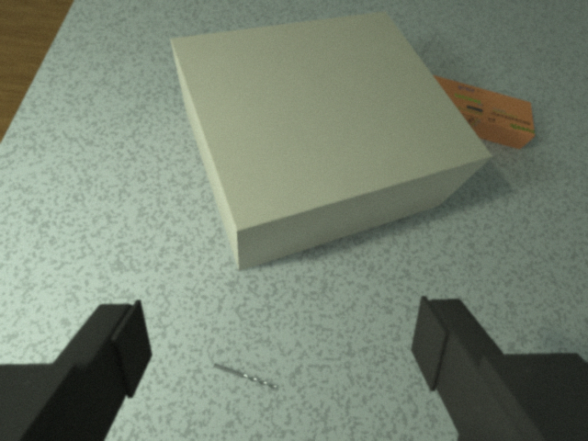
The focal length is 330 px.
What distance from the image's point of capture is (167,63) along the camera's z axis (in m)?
0.448

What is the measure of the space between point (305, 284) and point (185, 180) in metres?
0.176

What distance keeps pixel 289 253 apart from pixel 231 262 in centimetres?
6.1

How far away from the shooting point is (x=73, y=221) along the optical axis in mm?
337

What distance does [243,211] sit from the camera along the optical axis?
0.839ft

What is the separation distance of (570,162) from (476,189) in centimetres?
16.6

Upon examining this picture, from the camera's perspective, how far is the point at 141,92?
0.421 meters

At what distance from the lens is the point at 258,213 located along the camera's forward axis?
25.7cm

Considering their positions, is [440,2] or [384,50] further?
[440,2]

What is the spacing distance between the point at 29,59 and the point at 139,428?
5.326 ft

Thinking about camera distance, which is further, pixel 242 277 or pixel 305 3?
pixel 305 3

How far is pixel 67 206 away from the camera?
0.343 metres

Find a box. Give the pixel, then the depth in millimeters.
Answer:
(320, 130), 301 millimeters

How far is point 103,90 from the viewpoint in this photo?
41.5 cm

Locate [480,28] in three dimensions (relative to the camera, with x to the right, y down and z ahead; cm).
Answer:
(32.3, -33.3, 58.0)

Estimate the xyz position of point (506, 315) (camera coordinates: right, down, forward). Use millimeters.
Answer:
(225, 101, 353)

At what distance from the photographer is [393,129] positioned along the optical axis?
1.029 ft
